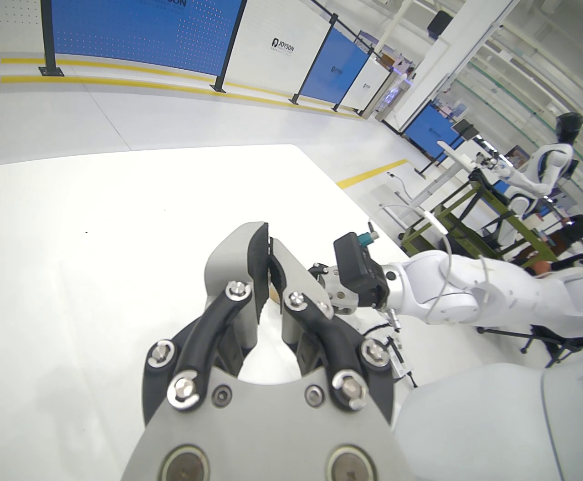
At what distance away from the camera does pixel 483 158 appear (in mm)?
1747

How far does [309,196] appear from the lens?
0.629m

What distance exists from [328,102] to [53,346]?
4626 millimetres

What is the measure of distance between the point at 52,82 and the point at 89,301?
75.52 inches

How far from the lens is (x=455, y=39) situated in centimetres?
372.3

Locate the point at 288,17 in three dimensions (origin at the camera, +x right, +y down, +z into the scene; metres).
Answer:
(0.132, -2.403, 2.174)

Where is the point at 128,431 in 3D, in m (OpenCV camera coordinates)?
(-0.150, 0.191, 0.204)

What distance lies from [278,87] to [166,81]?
5.280 feet

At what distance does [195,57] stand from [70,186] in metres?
2.325

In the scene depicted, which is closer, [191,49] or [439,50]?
[191,49]

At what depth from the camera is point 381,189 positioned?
2.775m

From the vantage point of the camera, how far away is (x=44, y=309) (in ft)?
0.753

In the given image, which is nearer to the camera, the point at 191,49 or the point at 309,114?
the point at 191,49

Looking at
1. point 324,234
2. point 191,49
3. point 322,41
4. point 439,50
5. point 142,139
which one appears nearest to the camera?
point 324,234

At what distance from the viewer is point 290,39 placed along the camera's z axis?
2.406m

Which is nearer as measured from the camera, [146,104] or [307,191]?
[307,191]

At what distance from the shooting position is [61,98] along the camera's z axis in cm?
120.5

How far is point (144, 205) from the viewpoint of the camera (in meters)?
0.370

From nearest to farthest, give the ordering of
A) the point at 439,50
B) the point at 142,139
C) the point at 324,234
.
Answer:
1. the point at 324,234
2. the point at 142,139
3. the point at 439,50

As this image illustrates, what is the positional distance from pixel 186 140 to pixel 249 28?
1.508 metres

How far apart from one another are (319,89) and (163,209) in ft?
13.099

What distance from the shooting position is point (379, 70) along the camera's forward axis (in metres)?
3.889

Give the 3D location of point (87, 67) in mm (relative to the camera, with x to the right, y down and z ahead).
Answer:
(-1394, -1299, 1452)
